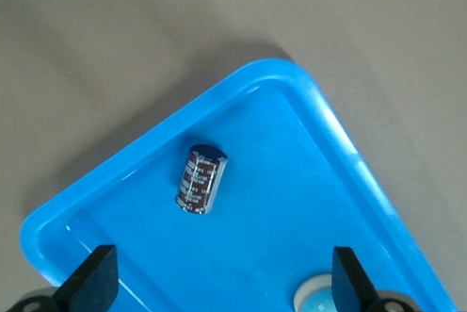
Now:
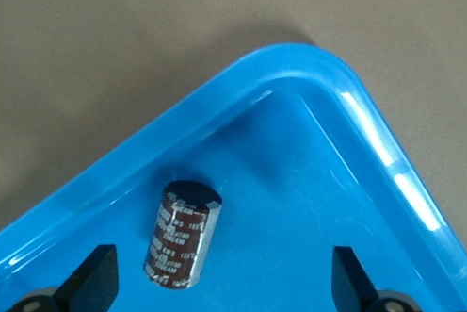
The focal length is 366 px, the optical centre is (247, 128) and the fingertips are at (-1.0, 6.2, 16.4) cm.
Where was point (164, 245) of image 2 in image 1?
[190, 184]
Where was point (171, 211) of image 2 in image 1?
[195, 162]
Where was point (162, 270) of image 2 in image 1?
[189, 201]
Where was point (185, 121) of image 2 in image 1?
[205, 106]
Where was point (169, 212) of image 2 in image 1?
[194, 163]
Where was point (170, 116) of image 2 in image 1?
[196, 103]
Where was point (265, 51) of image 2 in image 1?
[255, 63]
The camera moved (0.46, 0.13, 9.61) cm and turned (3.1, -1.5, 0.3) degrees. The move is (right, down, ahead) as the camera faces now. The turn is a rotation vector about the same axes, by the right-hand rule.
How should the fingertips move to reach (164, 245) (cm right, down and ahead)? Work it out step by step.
Same point in image 1: (190, 184)
Lens distortion: small
Without the rotation = (190, 184) rotated by (-3.1, 1.5, -0.3) degrees = (200, 204)
Disparity in y = 204 - 245 = -41 px
Pixels from centre = 204 - 128 = 76 px
Depth = (focal length * move down - pixels from centre * move ahead) / disparity = (366 * 0.13 - 76 * 9.61) / (-41) = (47.58 - 730.36) / (-41) = -682.78 / (-41) = 16.7 cm
Right of the camera = (x - centre x) * depth / focal length = (164 - 247) * 16.7 / 366 = -3.8 cm
Down from the camera = (y - centre y) * depth / focal length = (245 - 128) * 16.7 / 366 = 5.3 cm
From the fingertips = (right, down, depth) - fingertips = (-3.8, 5.3, 16.7) - (-1.0, 6.2, 16.4) = (-2.8, -0.9, 0.3) cm
Would the fingertips close on that exact spot? maybe
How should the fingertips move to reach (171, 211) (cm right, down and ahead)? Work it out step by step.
Same point in image 1: (195, 162)
Lens distortion: small
Without the rotation = (195, 162) rotated by (-3.1, 1.5, -0.3) degrees = (205, 182)
Disparity in x = 205 - 171 = 34 px
Pixels from centre = 205 - 247 = -42 px
Depth = (focal length * move right - pixels from centre * move ahead) / disparity = (366 * 0.46 - (-42) * 9.61) / 34 = (168.36 - (-403.62)) / 34 = 571.98 / 34 = 16.8 cm
Right of the camera = (x - centre x) * depth / focal length = (171 - 247) * 16.8 / 366 = -3.5 cm
Down from the camera = (y - centre y) * depth / focal length = (211 - 128) * 16.8 / 366 = 3.8 cm
From the fingertips = (right, down, depth) - fingertips = (-3.5, 3.8, 16.8) - (-1.0, 6.2, 16.4) = (-2.5, -2.4, 0.4) cm
Would the fingertips close on that exact spot? no
